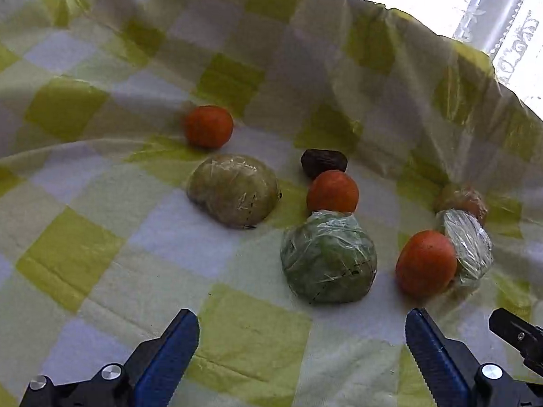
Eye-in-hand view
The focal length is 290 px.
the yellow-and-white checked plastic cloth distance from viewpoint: 0.126 m
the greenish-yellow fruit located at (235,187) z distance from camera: 0.174 m
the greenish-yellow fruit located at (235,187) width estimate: 0.057 m
